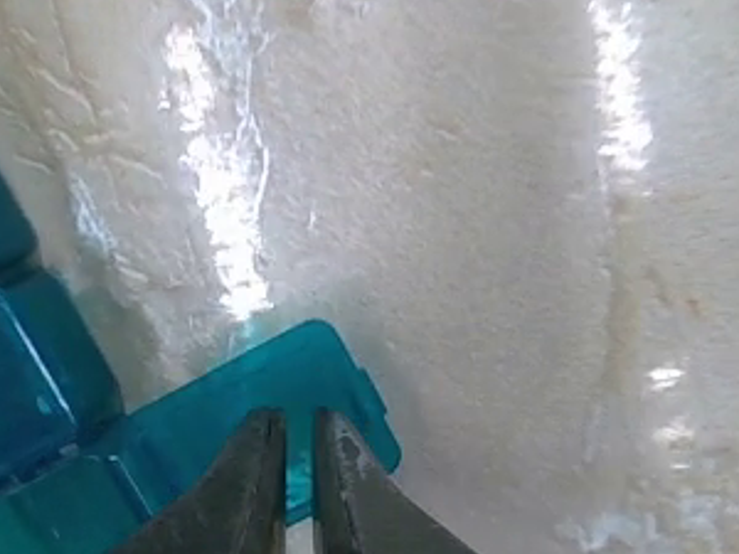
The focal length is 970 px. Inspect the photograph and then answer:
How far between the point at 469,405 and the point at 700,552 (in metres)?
0.046

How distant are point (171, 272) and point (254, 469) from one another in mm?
60

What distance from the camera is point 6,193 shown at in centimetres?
15.8

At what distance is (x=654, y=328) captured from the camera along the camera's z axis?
157 millimetres

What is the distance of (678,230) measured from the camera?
6.02 inches

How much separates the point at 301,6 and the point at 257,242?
0.126 ft

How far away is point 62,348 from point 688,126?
102 mm

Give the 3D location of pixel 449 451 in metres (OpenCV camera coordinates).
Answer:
(0.013, 0.030, 0.165)

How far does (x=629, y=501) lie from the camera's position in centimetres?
16.4

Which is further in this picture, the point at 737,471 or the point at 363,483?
the point at 737,471

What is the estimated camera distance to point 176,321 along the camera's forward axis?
0.166 metres

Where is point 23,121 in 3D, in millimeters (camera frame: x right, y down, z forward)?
(-58, -26, 161)

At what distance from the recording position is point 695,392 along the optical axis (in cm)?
15.8

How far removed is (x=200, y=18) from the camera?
15.4 centimetres

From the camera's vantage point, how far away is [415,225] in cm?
15.7

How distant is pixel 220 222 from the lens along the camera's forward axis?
0.528ft

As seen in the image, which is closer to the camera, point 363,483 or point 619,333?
point 363,483

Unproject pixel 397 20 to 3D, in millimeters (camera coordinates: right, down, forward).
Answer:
(4, -39, 151)

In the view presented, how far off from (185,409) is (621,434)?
71mm

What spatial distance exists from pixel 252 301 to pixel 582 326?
0.054 meters

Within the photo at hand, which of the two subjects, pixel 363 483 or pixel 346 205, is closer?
pixel 363 483
